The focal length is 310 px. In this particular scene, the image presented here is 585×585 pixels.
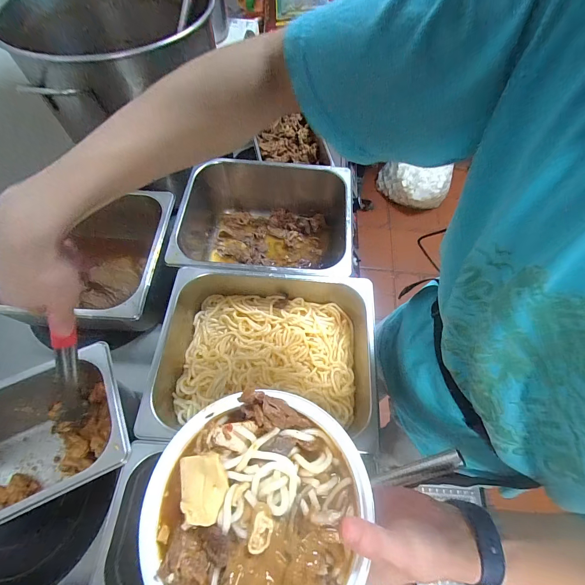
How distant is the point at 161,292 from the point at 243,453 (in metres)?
0.45

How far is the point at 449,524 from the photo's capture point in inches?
10.43

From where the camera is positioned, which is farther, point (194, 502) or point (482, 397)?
point (482, 397)

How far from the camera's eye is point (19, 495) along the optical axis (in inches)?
18.91

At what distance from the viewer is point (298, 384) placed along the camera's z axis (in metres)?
0.49

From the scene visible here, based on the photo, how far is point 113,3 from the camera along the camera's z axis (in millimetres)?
665

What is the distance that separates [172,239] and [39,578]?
1.776 feet

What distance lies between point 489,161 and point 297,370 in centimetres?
37.7

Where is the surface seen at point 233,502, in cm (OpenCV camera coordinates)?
(-4.5, 15.9, 23.5)

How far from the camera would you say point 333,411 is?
0.48 m

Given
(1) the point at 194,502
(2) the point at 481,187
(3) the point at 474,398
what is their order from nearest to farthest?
(1) the point at 194,502 → (2) the point at 481,187 → (3) the point at 474,398

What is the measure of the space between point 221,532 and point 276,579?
0.05 meters

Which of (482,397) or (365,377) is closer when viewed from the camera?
(482,397)

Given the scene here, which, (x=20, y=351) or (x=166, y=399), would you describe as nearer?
(x=166, y=399)

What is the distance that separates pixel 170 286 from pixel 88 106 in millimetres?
334

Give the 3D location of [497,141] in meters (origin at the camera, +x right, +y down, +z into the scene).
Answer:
(0.158, -0.116, 0.240)

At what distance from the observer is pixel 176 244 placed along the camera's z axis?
541 mm

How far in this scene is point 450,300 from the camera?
1.069 ft

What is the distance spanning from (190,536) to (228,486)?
41 millimetres

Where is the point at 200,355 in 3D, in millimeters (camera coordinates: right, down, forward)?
(-159, 109, 536)

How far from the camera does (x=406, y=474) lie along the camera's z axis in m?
0.35

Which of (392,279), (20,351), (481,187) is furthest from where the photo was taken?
(392,279)

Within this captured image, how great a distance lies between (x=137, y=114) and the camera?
0.844ft
